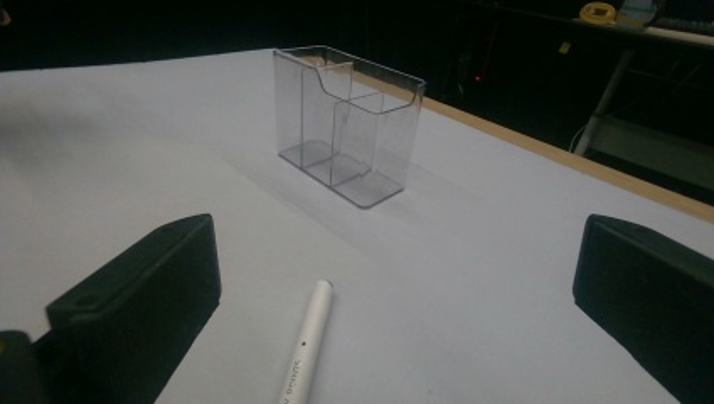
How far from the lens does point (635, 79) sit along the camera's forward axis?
1503 millimetres

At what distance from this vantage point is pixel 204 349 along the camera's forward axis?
0.19m

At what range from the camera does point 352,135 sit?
11.19 inches

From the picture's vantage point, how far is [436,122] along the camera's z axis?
1.654 feet

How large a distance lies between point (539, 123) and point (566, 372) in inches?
71.28

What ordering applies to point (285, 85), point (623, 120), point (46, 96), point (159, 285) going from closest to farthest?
point (159, 285), point (285, 85), point (46, 96), point (623, 120)

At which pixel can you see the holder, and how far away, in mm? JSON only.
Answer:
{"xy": [347, 125], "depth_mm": 284}

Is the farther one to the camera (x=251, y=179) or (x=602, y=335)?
(x=251, y=179)

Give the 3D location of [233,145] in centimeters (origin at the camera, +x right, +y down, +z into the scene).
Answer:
(-12.9, -5.9, 38.2)

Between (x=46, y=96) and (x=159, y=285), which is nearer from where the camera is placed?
(x=159, y=285)

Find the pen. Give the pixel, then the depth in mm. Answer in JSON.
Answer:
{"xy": [305, 347], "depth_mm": 185}

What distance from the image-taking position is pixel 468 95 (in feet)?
6.73

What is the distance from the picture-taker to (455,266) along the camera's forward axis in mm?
266

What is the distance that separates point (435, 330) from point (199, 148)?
0.29m

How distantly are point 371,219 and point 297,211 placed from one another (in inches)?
2.40

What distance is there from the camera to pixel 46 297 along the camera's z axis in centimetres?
20.4

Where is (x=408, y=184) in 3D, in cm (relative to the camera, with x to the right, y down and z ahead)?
(5.0, -1.7, 35.6)

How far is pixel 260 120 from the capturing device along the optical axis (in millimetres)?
445

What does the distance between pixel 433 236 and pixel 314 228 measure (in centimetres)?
9.5
